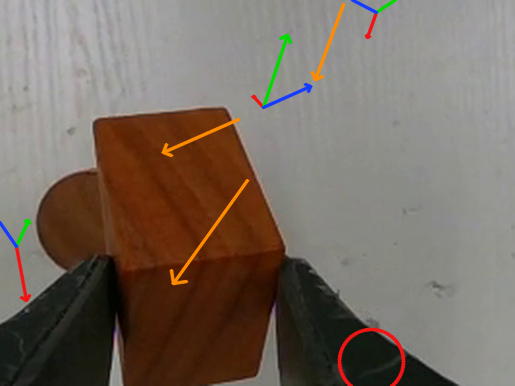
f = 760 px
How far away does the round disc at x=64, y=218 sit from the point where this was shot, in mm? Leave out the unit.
201
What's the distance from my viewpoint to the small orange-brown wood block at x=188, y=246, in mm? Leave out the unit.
132
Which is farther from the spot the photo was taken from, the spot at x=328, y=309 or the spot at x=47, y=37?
spot at x=47, y=37
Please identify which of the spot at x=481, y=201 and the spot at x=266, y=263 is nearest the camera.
spot at x=266, y=263
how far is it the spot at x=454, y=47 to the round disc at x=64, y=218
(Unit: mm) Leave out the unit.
149
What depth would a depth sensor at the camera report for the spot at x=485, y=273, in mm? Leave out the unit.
273
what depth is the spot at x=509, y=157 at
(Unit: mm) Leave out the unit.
271
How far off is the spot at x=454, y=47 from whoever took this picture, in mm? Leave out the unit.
267
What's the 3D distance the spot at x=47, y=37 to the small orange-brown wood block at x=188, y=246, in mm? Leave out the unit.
150
